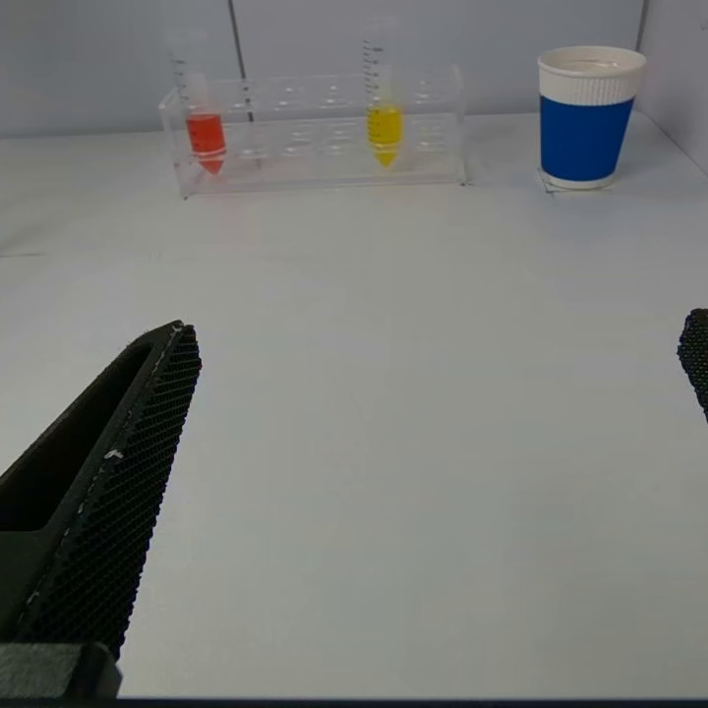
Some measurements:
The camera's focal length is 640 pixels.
1. If the blue-and-white ribbed paper cup were pushed sideways until it fit snugly against the test tube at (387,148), which way would it travel in the photo, left or right?
a. left
b. right
a. left
2. Trimming a strip off just one side edge, which side, left or right, would you crop to cut out the test tube but keep the blue-and-white ribbed paper cup?
a. left
b. right
a. left
